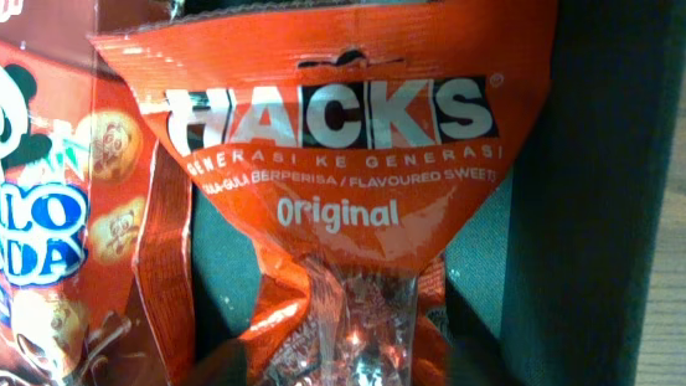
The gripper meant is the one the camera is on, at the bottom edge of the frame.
Query: I'm aiming for the Hello Panda box near (71, 315): left or right from here?
(A) left
(B) right
Result: A
Query: Question for the scene: gripper goes 80 mm ahead in its facing direction — is the packet near (405, 86) still beyond it?
(A) No
(B) Yes
Result: A
Query: Along the gripper's axis, how far is the Hello Panda box near (71, 315) ahead of the jaws?
Result: 20 mm
Query: Quick one: lateral offset from the jaws to the packet near (405, 86)?
Result: right: 17 mm
